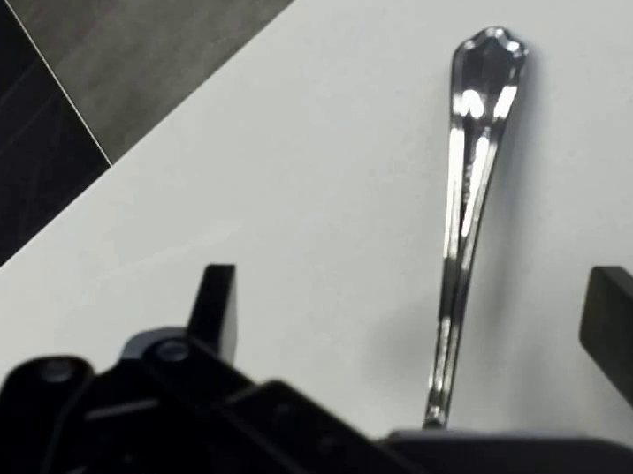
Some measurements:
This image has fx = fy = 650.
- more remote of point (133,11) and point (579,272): Point (133,11)
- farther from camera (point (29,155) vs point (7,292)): Point (29,155)
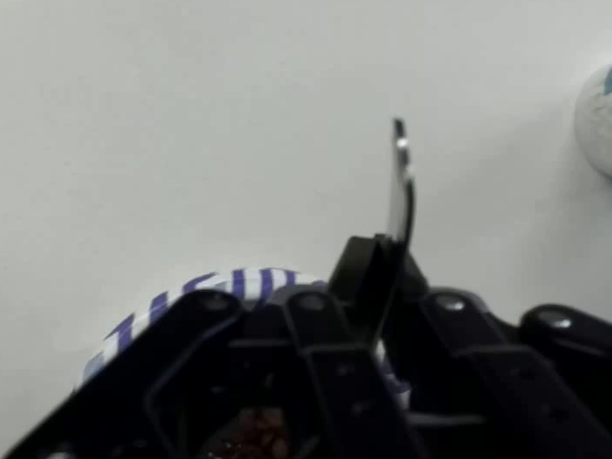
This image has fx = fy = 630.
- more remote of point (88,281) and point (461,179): Point (461,179)
